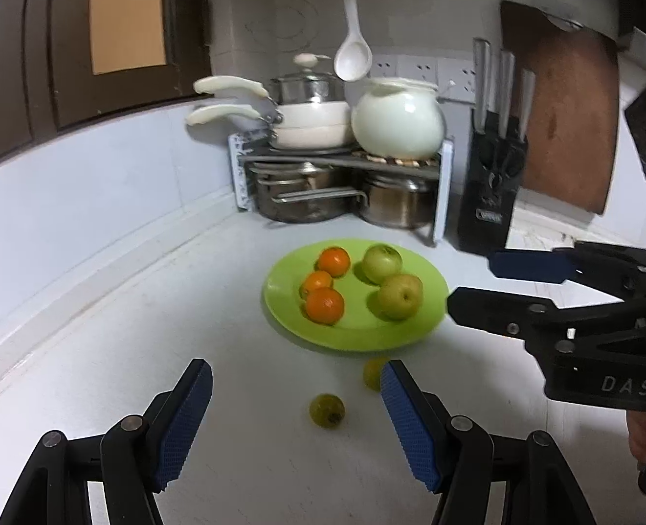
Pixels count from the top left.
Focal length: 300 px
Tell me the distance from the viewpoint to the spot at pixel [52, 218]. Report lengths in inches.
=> 11.0
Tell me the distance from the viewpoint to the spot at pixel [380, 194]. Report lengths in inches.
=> 19.9
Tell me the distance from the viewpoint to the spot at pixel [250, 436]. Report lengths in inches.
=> 8.1
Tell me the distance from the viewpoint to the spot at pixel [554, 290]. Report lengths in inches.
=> 14.4
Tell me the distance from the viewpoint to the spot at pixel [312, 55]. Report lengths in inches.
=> 18.4
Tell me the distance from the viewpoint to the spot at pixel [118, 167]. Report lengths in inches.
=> 14.2
